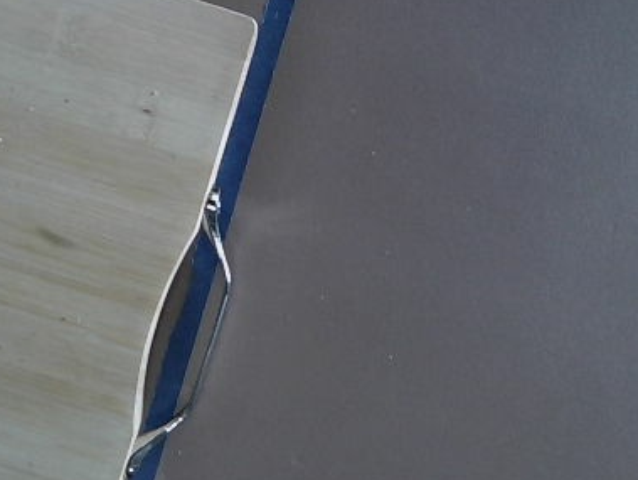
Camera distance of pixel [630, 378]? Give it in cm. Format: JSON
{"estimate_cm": 32.0}
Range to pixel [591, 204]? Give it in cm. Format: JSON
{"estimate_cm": 30.9}
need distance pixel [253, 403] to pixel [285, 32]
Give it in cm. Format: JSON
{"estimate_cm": 14.6}
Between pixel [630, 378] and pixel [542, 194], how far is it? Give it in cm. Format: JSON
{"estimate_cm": 8.1}
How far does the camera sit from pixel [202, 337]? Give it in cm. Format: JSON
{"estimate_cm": 30.8}
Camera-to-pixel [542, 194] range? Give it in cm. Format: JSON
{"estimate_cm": 30.7}
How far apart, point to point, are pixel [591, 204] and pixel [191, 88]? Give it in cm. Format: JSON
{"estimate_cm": 15.9}
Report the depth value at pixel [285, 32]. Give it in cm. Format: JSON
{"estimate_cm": 29.2}
